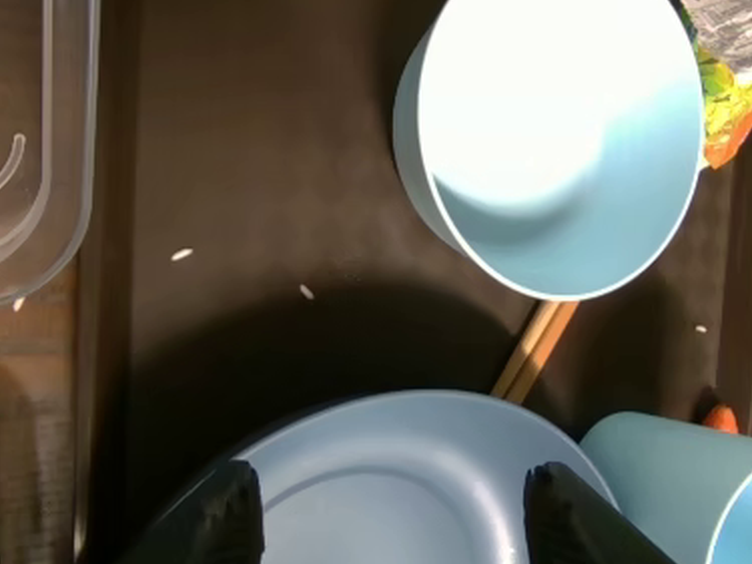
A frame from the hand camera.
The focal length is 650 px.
For alignment with the light-blue cup at [728, 496], what lateral step should the arm take? 11.2 centimetres to the right
Is the gripper's aim off the chopstick at [550, 318] by no more than 4.4 centimetres? (Y/N) N
Looking at the gripper, is the small light-blue bowl at [550, 107] off to its left or its right? Right
